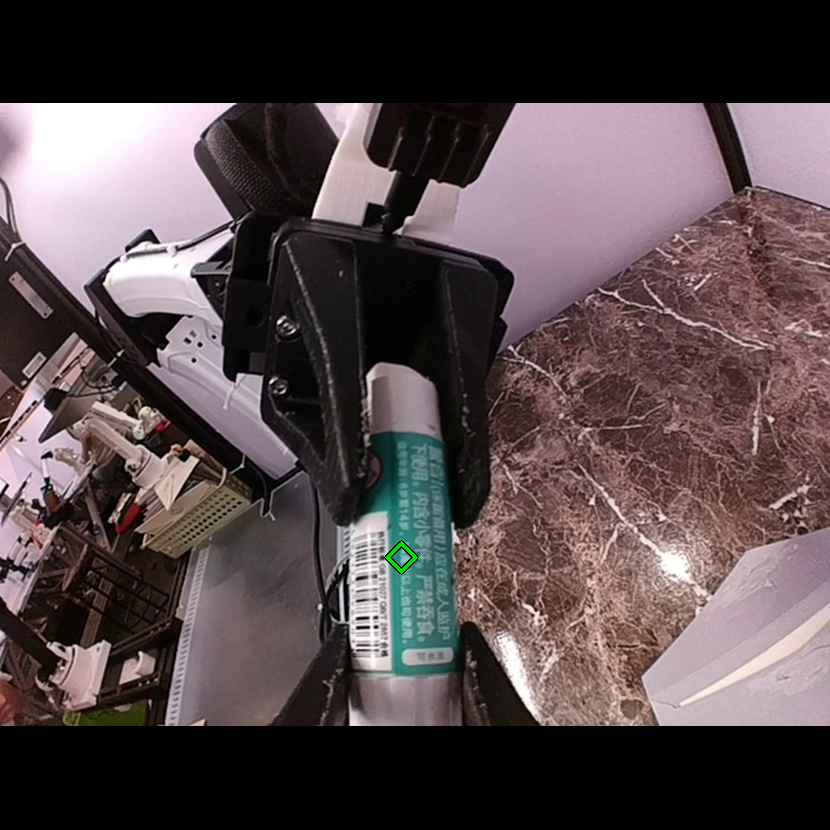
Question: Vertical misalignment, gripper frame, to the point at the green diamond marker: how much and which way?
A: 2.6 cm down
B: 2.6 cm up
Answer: B

